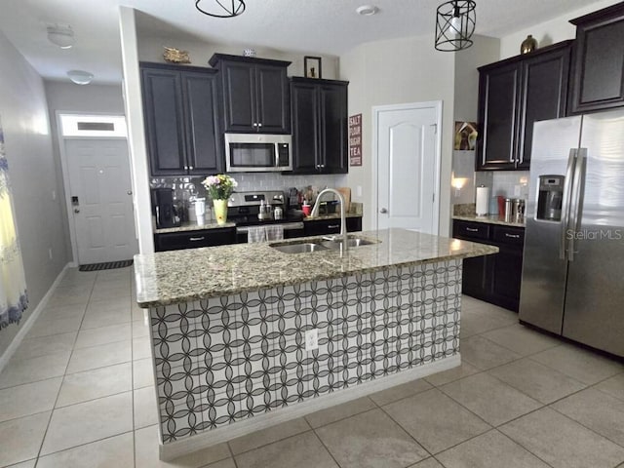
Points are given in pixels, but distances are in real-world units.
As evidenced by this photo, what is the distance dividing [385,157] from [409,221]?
79 cm

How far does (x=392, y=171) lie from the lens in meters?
4.29

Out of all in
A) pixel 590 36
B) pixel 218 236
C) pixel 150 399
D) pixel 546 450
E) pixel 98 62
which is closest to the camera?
pixel 546 450

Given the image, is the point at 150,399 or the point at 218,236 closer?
the point at 150,399

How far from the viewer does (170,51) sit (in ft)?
12.3

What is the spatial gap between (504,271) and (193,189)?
11.3ft

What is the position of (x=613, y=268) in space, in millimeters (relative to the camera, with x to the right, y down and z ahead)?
(2128, 244, 2646)

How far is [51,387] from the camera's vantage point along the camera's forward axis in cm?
257

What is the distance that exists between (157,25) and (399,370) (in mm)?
3717

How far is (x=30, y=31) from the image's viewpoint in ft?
11.8

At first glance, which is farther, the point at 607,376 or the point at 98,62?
the point at 98,62

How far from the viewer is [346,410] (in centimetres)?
226

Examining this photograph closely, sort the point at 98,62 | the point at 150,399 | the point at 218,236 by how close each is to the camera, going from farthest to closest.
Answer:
the point at 98,62
the point at 218,236
the point at 150,399

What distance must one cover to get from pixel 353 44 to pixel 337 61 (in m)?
0.56

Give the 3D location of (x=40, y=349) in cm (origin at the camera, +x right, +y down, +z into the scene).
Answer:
(-227, 97, 314)

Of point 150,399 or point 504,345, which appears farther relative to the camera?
point 504,345

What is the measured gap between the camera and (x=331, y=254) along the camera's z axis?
7.54 feet

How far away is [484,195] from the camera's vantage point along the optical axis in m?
4.08

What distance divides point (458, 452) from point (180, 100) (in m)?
3.70

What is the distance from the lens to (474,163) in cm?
418

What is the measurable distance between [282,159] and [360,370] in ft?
8.65

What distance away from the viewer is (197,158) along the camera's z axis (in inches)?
154

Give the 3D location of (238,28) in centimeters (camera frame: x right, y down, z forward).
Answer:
(-72, -201, 367)
